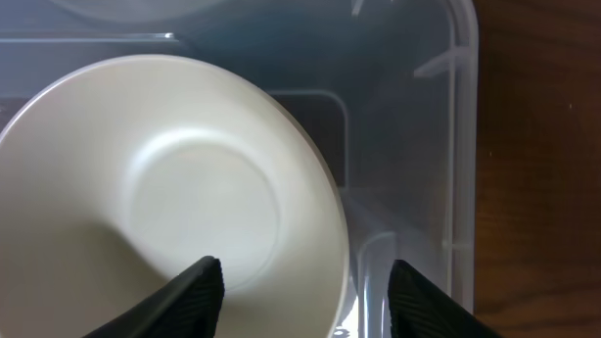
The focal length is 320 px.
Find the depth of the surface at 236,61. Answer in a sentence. From where the picture was taken, the surface at 236,61 is about 22.2 cm away.
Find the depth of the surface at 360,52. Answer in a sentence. From where the picture was taken, the surface at 360,52 is about 22.2 cm away.
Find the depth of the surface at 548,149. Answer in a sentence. From where the picture was taken, the surface at 548,149 is about 22.7 cm away.
